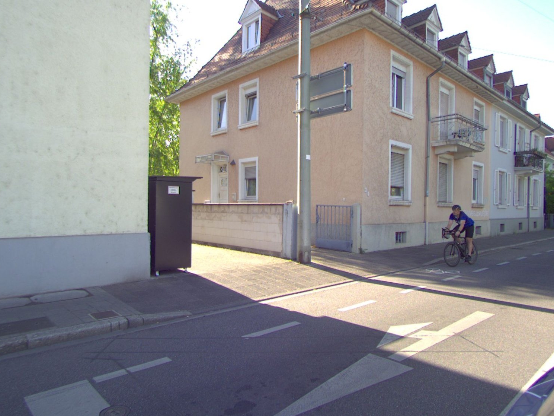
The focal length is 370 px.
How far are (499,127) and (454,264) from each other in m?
14.8

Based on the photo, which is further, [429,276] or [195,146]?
[195,146]

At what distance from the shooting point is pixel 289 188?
14.8m

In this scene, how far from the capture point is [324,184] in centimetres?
1356

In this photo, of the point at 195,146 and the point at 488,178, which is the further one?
the point at 488,178

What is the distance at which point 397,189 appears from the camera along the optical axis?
48.5 feet

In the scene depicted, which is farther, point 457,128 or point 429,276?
point 457,128

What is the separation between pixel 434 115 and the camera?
16.2 metres

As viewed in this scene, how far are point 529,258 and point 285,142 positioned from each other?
8.97 m

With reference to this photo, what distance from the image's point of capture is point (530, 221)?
1065 inches

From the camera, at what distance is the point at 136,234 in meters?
6.79

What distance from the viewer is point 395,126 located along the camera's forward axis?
1381 cm

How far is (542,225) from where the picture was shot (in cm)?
2955

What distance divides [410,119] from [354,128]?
3.26 m

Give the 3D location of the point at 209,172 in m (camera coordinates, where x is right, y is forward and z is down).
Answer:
(-3.45, 18.56, -1.73)

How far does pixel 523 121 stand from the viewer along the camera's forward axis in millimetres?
25714

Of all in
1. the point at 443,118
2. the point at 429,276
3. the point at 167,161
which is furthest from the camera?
the point at 167,161

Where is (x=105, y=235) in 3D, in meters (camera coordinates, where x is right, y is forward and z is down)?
(-3.08, 6.38, 0.48)

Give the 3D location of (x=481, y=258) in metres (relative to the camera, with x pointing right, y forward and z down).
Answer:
(6.38, 12.32, 1.54)

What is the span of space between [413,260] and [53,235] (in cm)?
957

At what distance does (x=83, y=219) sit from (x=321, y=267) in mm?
5477

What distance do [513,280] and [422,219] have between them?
278 inches

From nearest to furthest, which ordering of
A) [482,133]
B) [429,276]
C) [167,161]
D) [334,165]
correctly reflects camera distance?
1. [429,276]
2. [334,165]
3. [482,133]
4. [167,161]
